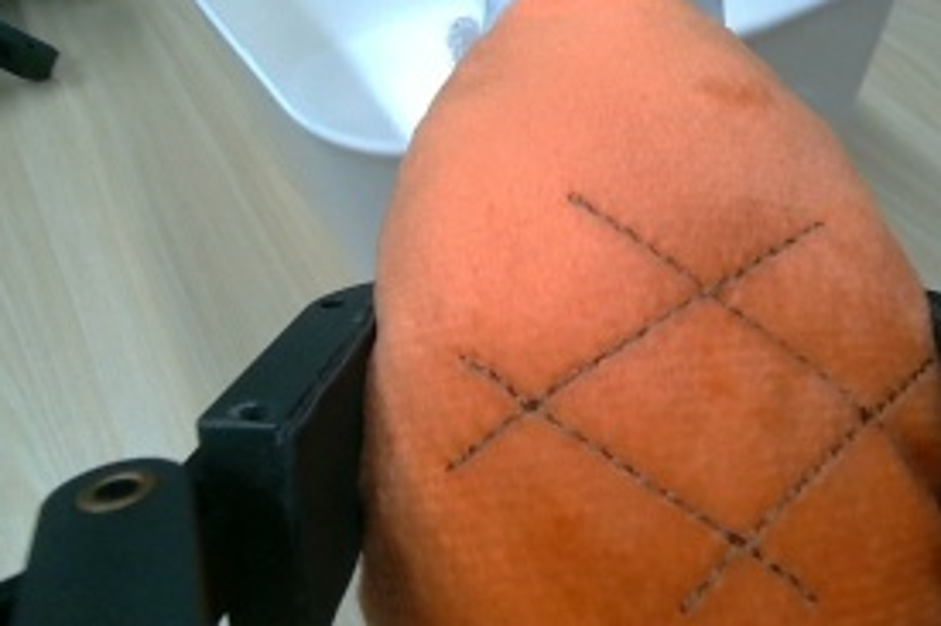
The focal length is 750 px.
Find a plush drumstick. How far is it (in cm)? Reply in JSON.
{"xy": [658, 436], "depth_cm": 6.9}
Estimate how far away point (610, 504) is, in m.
0.07
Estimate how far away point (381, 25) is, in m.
0.40
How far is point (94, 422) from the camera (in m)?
0.28
